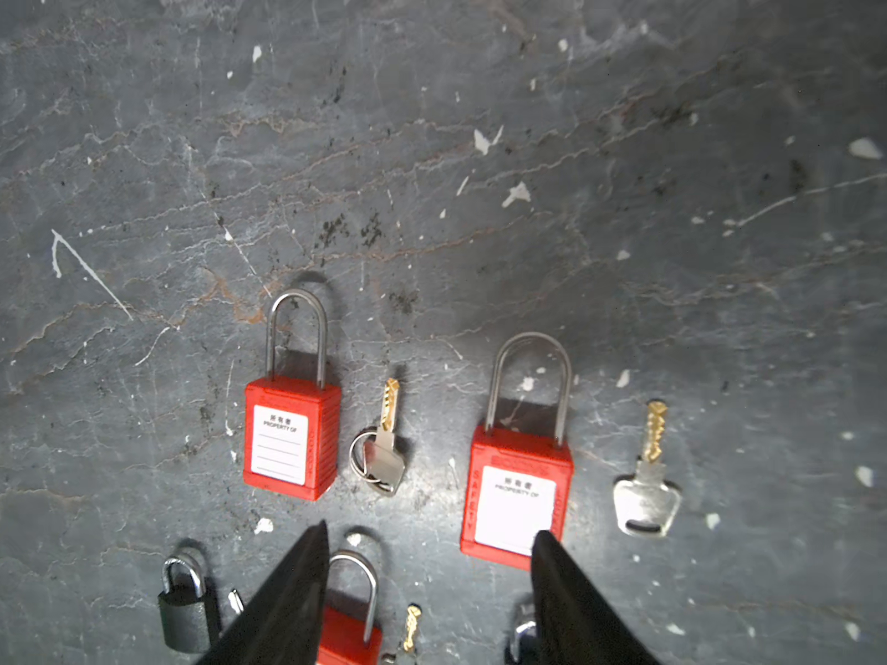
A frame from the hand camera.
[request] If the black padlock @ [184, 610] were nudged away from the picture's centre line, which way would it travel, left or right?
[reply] Left
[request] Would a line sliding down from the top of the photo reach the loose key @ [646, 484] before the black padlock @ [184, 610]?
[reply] Yes
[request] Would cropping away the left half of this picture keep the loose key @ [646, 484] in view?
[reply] Yes
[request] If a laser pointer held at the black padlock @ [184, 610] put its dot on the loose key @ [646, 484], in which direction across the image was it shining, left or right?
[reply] Right
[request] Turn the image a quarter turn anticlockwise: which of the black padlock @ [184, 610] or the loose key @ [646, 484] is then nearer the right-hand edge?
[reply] The black padlock
